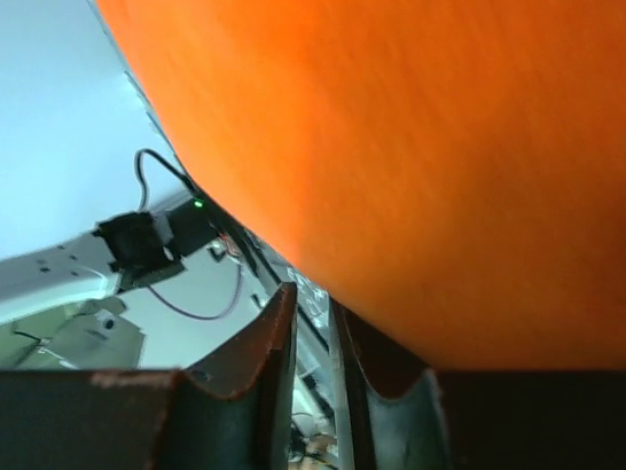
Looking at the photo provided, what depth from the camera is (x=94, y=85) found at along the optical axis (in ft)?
2.272

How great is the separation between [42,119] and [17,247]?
26.7cm

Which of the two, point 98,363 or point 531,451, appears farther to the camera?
point 98,363

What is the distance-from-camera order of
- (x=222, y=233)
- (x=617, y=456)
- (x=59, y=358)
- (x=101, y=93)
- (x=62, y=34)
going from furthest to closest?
(x=59, y=358)
(x=101, y=93)
(x=62, y=34)
(x=222, y=233)
(x=617, y=456)

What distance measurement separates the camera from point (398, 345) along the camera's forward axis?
0.298 feet

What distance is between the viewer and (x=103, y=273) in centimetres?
48.3

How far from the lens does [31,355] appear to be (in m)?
0.861

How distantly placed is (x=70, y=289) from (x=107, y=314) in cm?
64.0

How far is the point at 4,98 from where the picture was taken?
637 mm

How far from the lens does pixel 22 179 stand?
73.4 cm

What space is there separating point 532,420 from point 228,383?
4.7 centimetres

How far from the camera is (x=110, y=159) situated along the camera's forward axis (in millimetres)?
798

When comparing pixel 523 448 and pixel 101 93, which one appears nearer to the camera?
pixel 523 448

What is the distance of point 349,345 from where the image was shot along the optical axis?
9.5 cm

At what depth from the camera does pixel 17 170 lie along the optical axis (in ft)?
2.358

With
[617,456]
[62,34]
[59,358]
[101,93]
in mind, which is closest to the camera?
[617,456]

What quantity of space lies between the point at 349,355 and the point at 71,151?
31.11 inches

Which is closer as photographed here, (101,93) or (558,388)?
(558,388)

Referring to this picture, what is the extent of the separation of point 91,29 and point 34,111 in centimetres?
15.4

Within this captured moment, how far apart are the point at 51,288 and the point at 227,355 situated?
44.3cm

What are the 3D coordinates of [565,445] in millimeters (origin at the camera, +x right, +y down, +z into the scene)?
(17, 15, 31)

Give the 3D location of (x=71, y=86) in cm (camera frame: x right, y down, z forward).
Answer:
(-36.7, -22.6, 67.6)

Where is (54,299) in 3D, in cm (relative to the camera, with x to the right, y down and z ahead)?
(-26.5, 6.6, 45.9)
